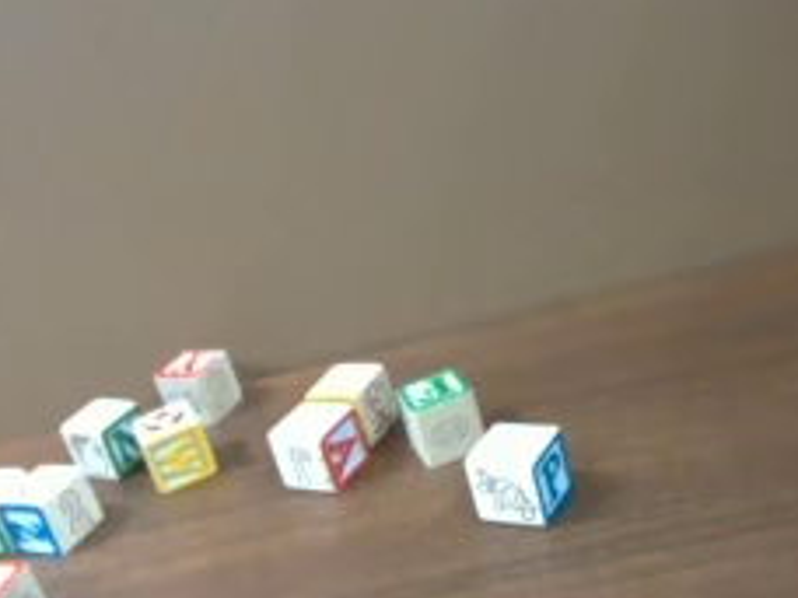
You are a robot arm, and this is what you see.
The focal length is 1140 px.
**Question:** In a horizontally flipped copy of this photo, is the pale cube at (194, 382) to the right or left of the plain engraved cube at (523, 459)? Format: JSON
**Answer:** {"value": "right"}

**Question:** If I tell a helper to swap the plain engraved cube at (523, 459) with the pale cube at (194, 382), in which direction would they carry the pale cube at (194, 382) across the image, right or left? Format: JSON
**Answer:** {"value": "right"}

